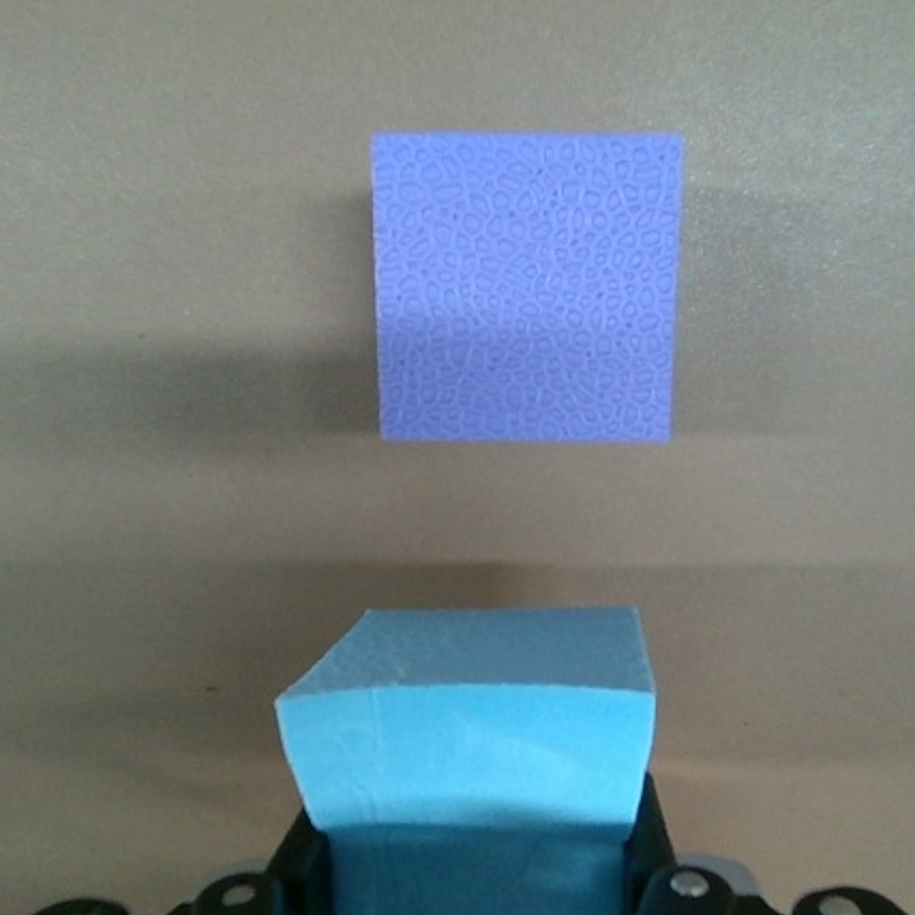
Hey, in this wrist-cam shot, is the blue block seen at (468, 826) down or up from the purple block seen at (528, 283)? Format: JSON Answer: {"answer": "down"}
Does the purple block seen at (528, 283) come in narrower than 8 centimetres? Format: JSON Answer: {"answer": true}
